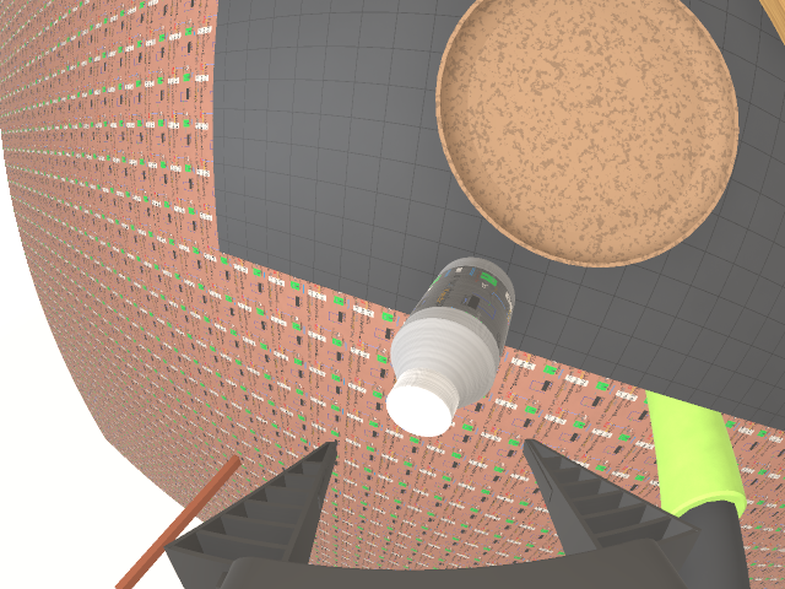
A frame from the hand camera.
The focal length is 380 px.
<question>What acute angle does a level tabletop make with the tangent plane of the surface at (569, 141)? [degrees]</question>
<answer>0</answer>
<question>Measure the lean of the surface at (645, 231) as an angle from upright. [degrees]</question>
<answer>59</answer>
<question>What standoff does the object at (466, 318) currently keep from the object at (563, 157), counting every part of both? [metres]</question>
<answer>0.026</answer>
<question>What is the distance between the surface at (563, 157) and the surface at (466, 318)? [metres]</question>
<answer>0.106</answer>
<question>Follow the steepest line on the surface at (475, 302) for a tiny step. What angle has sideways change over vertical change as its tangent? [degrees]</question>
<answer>0</answer>
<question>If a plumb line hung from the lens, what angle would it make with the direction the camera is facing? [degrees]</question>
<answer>36</answer>
